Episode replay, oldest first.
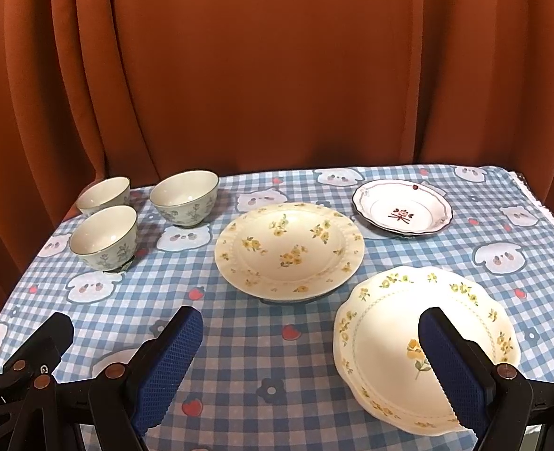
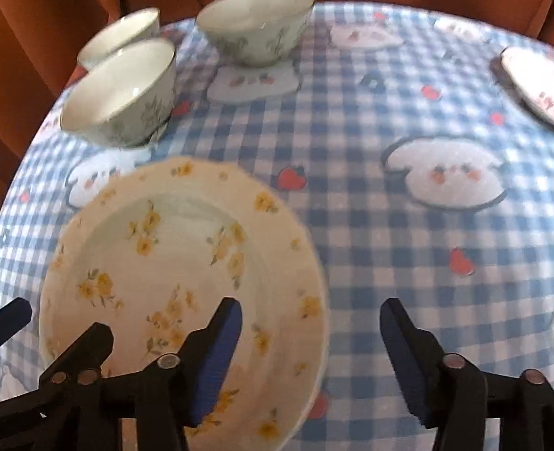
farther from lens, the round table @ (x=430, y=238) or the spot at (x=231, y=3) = The spot at (x=231, y=3)
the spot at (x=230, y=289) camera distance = 7 inches
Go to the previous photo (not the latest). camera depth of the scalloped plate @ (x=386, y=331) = 12 inches
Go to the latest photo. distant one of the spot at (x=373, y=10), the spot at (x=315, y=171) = The spot at (x=373, y=10)
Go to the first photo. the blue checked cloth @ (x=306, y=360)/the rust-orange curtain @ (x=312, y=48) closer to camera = The blue checked cloth
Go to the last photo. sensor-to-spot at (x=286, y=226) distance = 6 inches
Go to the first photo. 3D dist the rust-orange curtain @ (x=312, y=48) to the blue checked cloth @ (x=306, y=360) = 20 inches
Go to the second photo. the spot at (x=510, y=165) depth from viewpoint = 8 inches
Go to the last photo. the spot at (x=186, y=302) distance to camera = 7 inches
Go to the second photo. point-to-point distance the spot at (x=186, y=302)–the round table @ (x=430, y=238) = 7 inches
